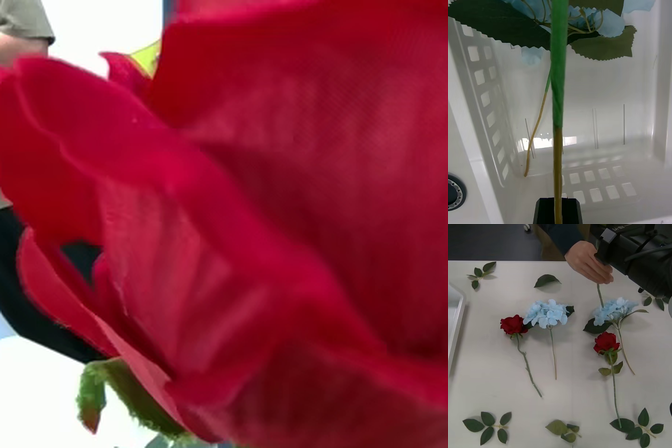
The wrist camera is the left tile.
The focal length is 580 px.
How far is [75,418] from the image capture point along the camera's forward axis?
0.742m

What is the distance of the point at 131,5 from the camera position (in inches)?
101.23

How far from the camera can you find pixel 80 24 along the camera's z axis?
243.8cm

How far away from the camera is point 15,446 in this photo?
0.731 meters

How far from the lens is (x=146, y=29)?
2.640 meters

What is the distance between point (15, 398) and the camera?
0.824m
